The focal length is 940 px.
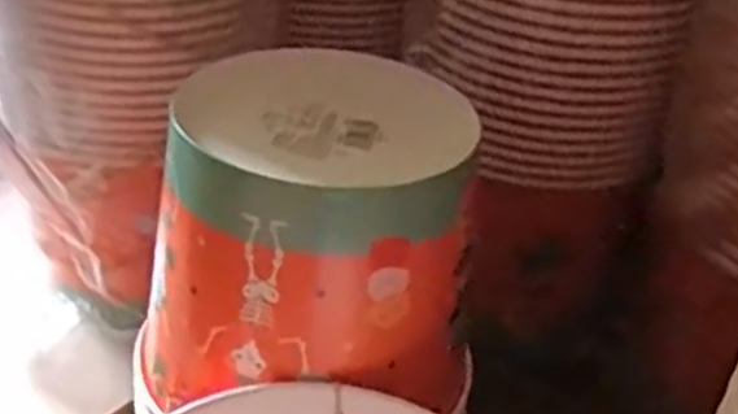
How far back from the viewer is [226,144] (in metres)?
0.385

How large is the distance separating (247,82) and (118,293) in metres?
0.210

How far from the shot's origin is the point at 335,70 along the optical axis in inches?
17.07

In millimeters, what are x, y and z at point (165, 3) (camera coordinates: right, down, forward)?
(-103, -103, 471)

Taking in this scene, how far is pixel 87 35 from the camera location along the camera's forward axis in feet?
1.528

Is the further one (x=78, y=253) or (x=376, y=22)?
(x=376, y=22)

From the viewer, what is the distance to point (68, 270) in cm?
56.7

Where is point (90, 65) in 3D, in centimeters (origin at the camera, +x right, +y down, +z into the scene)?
(-14.1, -7.1, 47.0)

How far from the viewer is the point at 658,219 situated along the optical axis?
0.528m

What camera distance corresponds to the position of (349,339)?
37.4cm

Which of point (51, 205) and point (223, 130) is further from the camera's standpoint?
point (51, 205)

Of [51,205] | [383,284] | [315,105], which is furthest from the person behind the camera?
[51,205]

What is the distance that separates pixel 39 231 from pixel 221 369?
22.7cm

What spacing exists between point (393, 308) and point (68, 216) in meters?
0.245

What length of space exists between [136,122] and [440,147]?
187 millimetres

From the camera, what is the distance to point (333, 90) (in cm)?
42.5

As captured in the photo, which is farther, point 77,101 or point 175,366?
point 77,101

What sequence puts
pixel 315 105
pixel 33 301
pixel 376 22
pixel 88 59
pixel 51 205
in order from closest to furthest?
pixel 315 105, pixel 88 59, pixel 51 205, pixel 376 22, pixel 33 301

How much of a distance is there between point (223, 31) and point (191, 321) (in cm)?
17.3

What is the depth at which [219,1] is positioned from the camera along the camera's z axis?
476 millimetres

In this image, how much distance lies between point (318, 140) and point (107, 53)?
13.8 centimetres

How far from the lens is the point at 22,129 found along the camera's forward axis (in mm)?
503

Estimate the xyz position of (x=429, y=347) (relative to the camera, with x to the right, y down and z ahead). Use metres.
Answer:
(0.026, 0.061, 0.408)
